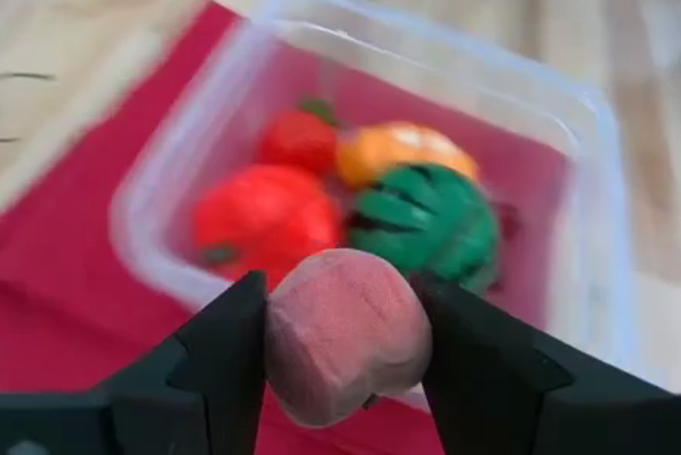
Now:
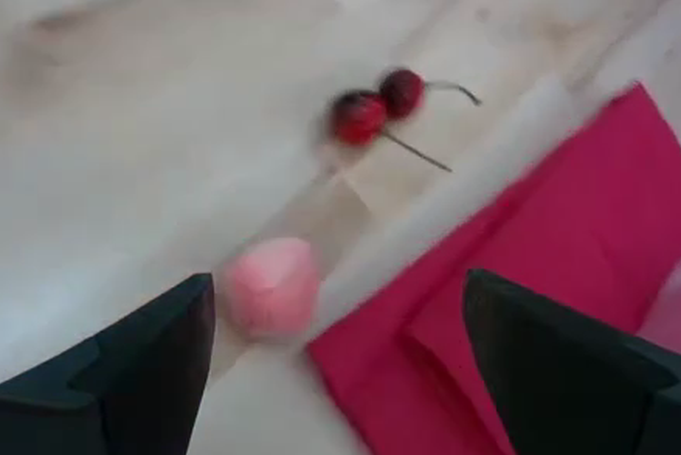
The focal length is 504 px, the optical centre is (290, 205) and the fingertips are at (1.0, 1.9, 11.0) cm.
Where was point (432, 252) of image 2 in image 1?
[13, 208]
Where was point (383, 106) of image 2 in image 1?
out of view
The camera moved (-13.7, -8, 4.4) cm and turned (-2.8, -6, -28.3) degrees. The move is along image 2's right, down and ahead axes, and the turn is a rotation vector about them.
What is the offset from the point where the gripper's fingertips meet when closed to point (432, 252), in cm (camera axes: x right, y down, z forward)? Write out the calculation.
Match in image 1: (13, 208)
Lens distortion: small
Without the rotation = (13, 208) rotated by (2.8, 6, 28.3) degrees = (110, 71)
Shift in x = 110 − 432 = -322 px
Pixels from centre = 110 − 290 = -180 px
Depth = (focal length × move right − pixels from centre × move ahead) ÷ shift = (504 × (-13.7) − (-180) × 4.4) ÷ (-322) = (-6904.8 − (-792)) ÷ (-322) = -6112.8 ÷ (-322) = 19.0 cm
Right of the camera = (x − centre x) × depth ÷ focal length = (432 − 290) × 19.0 ÷ 504 = 5.4 cm
Down from the camera = (y − centre y) × depth ÷ focal length = (252 − 205) × 19.0 ÷ 504 = 1.8 cm
From the fingertips = (right, down, depth) − fingertips = (5.4, 1.8, 19.0) − (1.0, 1.9, 11.0) = (4.4, -0.1, 8.0) cm
Is that point where the fingertips would close? no
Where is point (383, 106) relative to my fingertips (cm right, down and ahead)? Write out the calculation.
Match in image 1: out of view, so can't triangulate
Estimated depth ≈ 19.3 cm
Right of the camera = (x − centre x) × depth ÷ focal length = (383 − 290) × 19.3 ÷ 504 = 3.6 cm
Down from the camera = (y − centre y) × depth ÷ focal length = (106 − 205) × 19.3 ÷ 504 = -3.8 cm
From the fingertips = (right, down, depth) − fingertips = (3.6, -3.8, 19.3) − (1.0, 1.9, 11.0) = (2.6, -5.7, 8.3) cm
Is that point where the fingertips would close? no
